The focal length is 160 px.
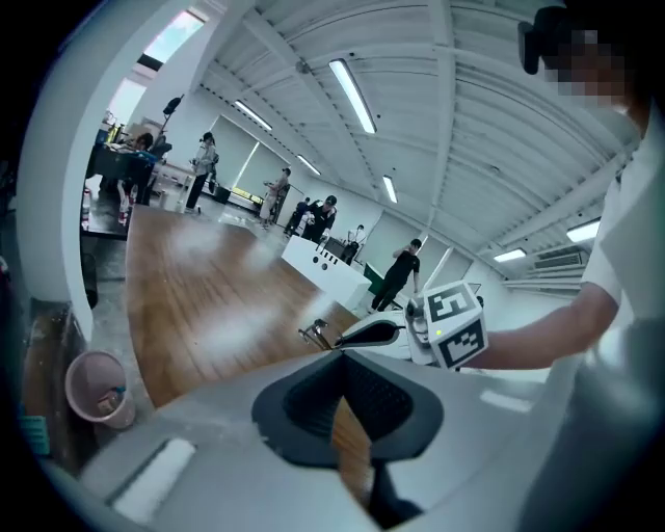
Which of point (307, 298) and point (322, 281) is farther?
point (322, 281)

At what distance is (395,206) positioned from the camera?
4305mm

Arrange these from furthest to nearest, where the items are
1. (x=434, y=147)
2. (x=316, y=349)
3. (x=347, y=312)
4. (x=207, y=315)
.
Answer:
(x=434, y=147) > (x=347, y=312) > (x=316, y=349) > (x=207, y=315)

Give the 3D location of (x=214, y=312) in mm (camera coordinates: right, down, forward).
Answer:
(-240, 81, 254)

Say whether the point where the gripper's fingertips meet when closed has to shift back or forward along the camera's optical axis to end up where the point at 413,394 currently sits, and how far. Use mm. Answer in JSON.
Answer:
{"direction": "back", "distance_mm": 51}

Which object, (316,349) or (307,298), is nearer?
(316,349)

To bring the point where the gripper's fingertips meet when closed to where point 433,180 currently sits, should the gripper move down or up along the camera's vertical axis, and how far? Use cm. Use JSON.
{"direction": "up", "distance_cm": 180.5}

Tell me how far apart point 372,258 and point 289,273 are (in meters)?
4.254

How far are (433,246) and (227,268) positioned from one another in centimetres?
486.8

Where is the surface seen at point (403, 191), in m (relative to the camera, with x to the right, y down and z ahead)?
(1.674, -2.028, 3.634)

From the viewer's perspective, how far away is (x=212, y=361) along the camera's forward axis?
0.579 feet

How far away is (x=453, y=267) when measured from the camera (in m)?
3.916

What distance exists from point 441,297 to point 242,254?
61.5 centimetres

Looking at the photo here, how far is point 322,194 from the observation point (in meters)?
4.978

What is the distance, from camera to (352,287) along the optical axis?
84.78 inches

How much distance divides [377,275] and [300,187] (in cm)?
390.8

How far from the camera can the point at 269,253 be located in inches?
27.93

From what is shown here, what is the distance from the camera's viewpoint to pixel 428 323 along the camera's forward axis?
0.170 meters

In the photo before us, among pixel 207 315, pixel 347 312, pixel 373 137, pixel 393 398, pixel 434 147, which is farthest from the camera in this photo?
pixel 373 137

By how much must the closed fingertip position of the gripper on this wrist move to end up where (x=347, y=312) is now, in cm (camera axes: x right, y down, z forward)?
(2.8, 11.3, 50.0)

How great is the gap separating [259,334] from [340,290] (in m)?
1.964

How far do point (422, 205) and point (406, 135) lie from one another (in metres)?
2.010

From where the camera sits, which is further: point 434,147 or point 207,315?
point 434,147

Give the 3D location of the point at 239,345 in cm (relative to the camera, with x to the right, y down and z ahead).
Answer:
(-17.1, 13.0, 23.1)

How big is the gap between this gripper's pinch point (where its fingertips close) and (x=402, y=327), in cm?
14.7

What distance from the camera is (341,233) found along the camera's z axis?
4894mm

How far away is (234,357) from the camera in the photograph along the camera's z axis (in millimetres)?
205
